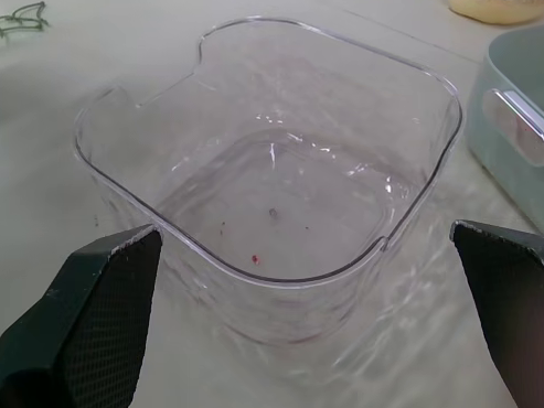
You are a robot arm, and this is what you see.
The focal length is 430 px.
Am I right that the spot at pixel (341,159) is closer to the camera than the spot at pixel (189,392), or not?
no
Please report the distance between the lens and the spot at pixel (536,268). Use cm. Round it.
It's about 7 cm away.
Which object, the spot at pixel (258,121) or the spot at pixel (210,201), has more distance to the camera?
The spot at pixel (258,121) is further away.
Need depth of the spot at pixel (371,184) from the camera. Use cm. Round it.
Maybe 26 cm.
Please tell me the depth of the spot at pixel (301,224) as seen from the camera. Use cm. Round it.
Approximately 24 cm.
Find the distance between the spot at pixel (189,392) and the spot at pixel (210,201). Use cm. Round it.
~11 cm
